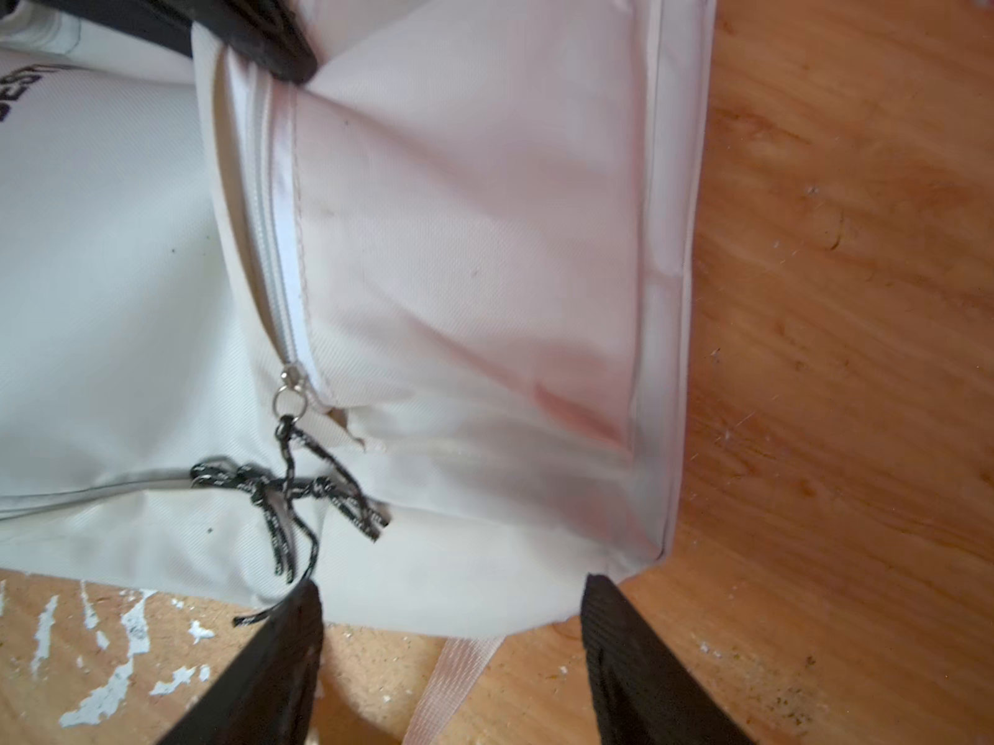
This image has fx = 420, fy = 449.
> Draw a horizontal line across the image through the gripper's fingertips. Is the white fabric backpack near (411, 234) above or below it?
Above.
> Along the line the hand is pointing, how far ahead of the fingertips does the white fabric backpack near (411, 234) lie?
2.7 inches.
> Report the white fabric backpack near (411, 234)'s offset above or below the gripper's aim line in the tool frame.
Up 2.5 inches.
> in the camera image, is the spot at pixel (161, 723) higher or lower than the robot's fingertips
Lower.
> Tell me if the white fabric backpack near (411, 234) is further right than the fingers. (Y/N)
N.
